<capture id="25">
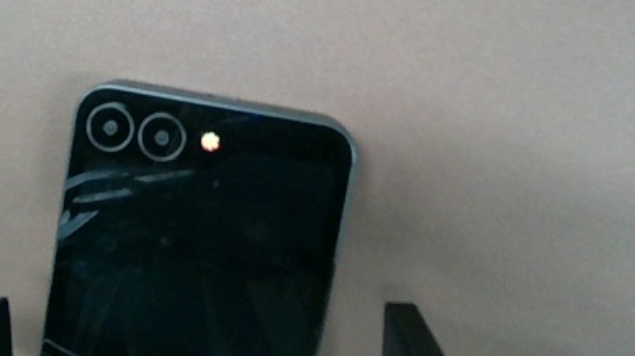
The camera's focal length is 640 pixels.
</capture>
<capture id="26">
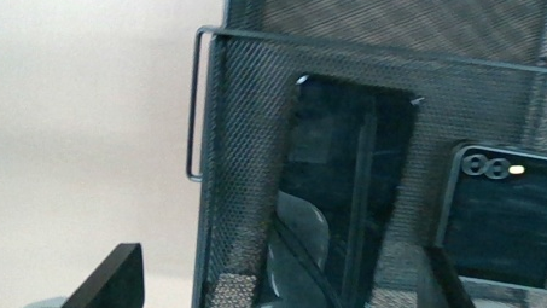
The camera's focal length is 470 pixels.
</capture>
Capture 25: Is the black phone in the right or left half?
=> left
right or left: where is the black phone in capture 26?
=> right
